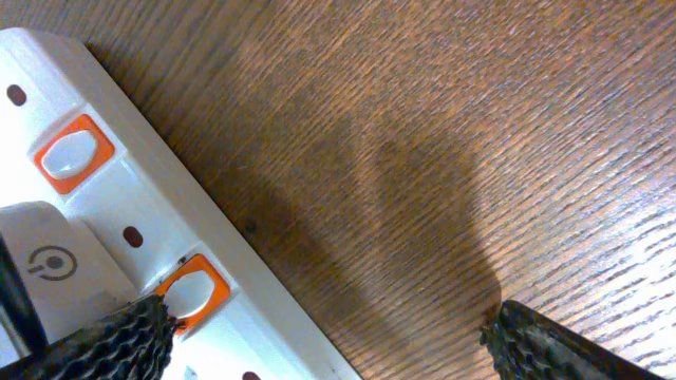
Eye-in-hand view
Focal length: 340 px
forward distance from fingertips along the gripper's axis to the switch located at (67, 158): 22 millimeters.
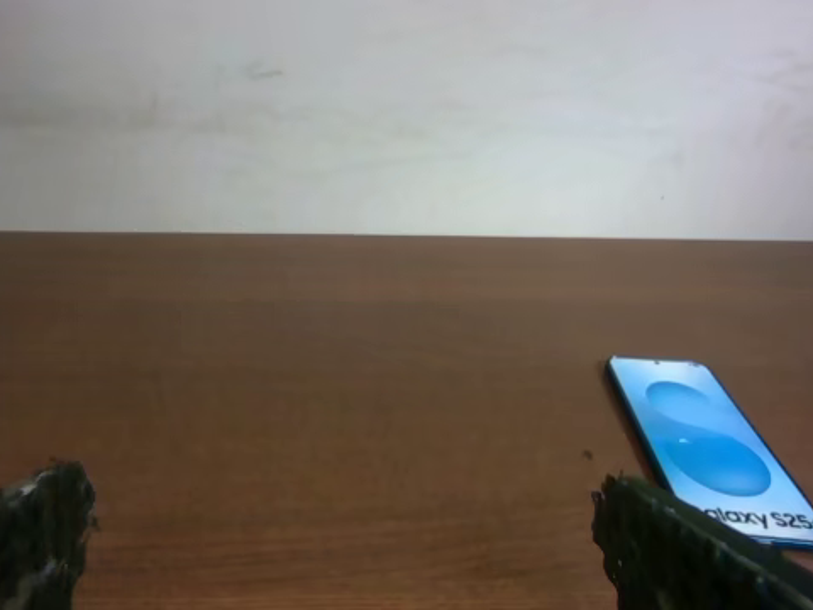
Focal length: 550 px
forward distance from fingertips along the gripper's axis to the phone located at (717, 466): 182 millimeters.
